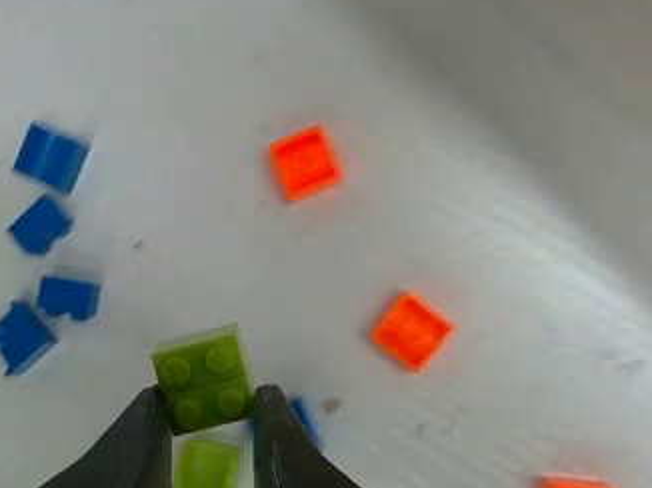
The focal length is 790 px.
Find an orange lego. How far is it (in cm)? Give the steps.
Pixel: (409, 331)
Edges: (387, 312), (435, 350)
Span in pixels = √((435 − 387)² + (350 − 312)²) = 61 px
Physical span ≈ 1.6 cm
Distance = focal length × physical span / span in pixels = 790 × 1.6 / 61 = 20.7 cm
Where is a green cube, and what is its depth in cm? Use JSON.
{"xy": [209, 465], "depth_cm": 21.2}
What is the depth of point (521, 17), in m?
0.208
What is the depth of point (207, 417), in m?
0.144
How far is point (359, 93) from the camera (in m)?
0.216
